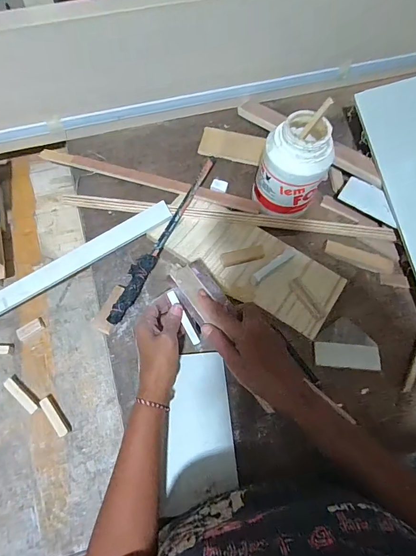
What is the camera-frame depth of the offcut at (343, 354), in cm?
48.1
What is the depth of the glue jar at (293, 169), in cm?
50.5
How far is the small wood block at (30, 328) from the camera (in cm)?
54.2
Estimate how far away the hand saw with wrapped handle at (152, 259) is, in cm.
53.1
